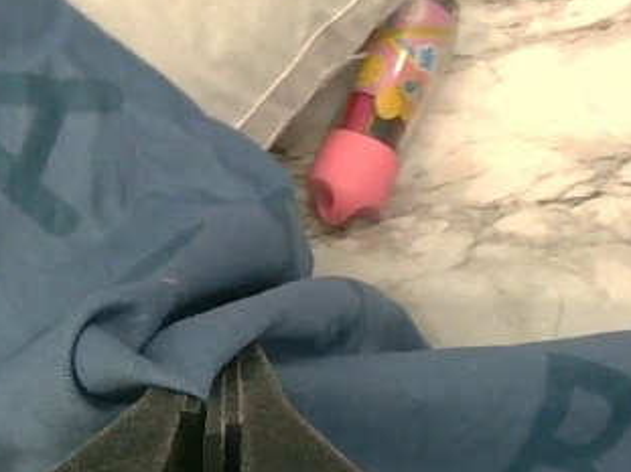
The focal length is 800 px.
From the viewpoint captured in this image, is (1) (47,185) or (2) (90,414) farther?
(1) (47,185)

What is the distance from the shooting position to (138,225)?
0.578ft

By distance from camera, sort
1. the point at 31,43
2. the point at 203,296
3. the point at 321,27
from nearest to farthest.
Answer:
the point at 203,296 < the point at 31,43 < the point at 321,27

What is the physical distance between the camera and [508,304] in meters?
0.391

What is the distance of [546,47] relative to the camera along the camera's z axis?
443 mm

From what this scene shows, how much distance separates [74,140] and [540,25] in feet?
1.090

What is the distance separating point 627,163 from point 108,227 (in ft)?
1.013

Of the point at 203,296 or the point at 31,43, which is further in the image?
the point at 31,43

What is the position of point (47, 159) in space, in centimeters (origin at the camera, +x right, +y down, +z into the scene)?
(-6.3, -1.8, 18.3)

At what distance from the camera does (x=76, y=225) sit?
0.177 meters

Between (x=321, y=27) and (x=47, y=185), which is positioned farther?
(x=321, y=27)

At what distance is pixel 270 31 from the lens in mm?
336

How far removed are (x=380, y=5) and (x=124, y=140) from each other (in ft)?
0.719

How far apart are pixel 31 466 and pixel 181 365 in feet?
0.140

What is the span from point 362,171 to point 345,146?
1.4cm

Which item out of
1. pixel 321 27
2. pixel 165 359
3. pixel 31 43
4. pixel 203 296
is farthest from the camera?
pixel 321 27

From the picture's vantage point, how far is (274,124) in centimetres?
35.8

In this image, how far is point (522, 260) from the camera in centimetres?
39.9

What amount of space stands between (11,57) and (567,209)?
292 mm

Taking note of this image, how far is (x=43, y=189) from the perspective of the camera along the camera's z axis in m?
0.180

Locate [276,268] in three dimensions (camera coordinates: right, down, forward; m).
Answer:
(-0.009, 0.007, 0.174)

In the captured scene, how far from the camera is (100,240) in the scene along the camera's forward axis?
0.175 metres

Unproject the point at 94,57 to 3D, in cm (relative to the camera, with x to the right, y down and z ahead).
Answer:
(-5.6, -4.5, 19.9)
